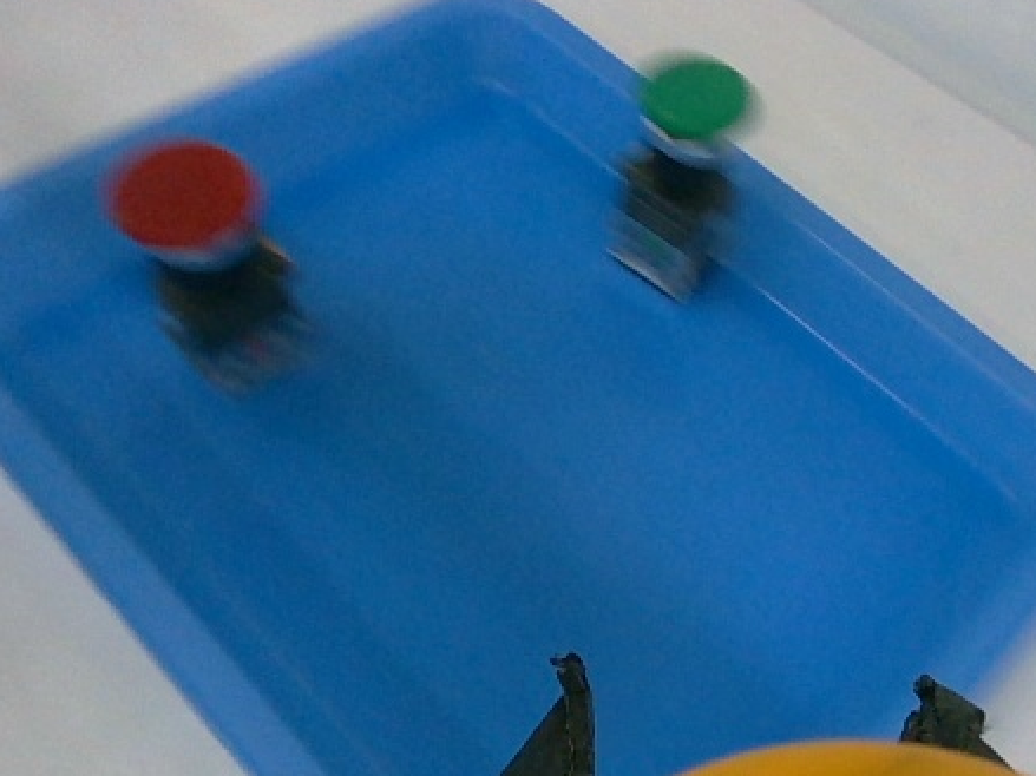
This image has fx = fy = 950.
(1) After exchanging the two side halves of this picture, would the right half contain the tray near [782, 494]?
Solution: no
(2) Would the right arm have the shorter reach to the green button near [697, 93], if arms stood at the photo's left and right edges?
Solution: yes
